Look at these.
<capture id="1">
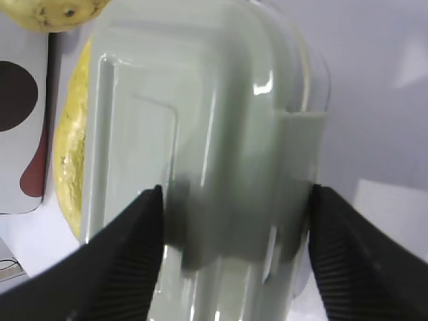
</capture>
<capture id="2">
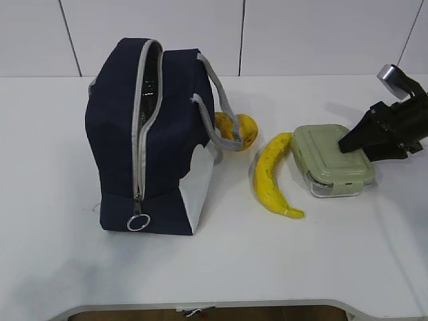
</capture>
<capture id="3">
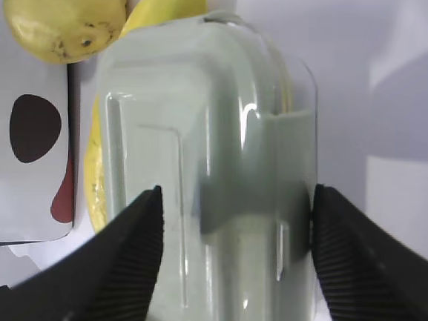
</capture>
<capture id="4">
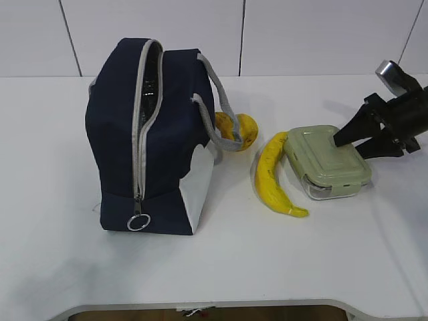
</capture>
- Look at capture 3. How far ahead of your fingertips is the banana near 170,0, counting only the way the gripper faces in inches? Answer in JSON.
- {"value_in": 3.4}
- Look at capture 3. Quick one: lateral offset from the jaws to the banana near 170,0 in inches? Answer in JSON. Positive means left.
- {"left_in": 1.2}
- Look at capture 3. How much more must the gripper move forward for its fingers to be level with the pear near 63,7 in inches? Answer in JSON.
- {"value_in": 4.6}
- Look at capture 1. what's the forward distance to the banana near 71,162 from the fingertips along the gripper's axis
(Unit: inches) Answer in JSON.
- {"value_in": 3.8}
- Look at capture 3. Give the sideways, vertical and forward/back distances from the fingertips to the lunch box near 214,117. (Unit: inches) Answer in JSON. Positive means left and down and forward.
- {"left_in": 0.2, "down_in": -1.4, "forward_in": -0.2}
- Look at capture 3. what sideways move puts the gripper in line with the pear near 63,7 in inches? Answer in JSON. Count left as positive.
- {"left_in": 3.7}
